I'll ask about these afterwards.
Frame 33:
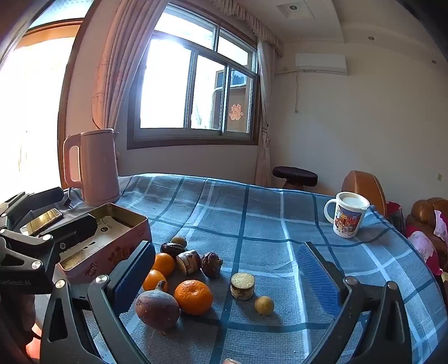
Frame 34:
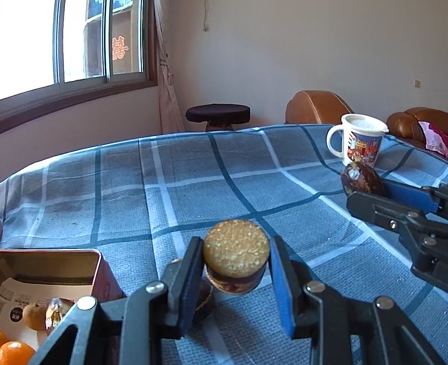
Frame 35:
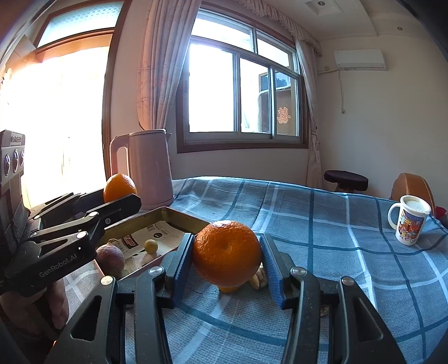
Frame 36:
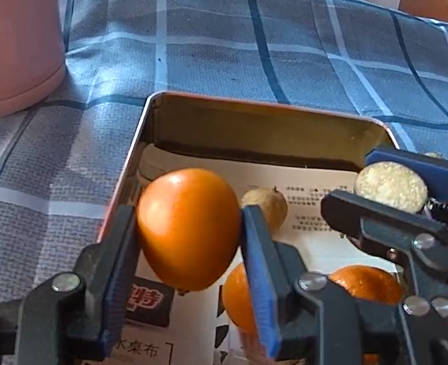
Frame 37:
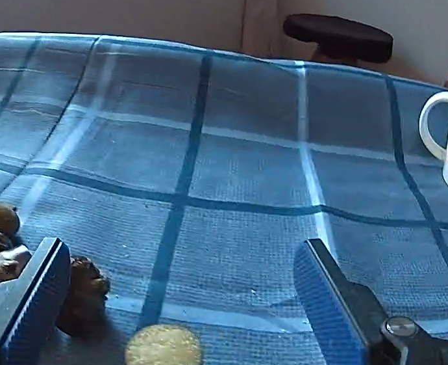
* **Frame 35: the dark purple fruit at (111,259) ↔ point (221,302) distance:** 167mm
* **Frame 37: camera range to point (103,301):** 186mm
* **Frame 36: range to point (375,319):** 76mm
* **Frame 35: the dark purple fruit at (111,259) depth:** 195mm
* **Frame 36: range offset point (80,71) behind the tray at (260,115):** 82mm
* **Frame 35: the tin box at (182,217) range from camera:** 342mm
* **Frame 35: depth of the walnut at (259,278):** 197mm
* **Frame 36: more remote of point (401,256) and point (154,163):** Point (154,163)
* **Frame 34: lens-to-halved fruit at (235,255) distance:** 109mm
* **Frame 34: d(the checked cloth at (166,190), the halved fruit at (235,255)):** 246mm
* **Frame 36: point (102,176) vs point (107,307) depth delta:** 127mm
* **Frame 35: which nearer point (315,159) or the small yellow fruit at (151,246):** The small yellow fruit at (151,246)
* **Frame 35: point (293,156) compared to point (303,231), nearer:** Point (303,231)
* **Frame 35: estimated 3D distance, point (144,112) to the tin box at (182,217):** 929mm
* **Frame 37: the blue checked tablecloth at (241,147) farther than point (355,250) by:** 102mm
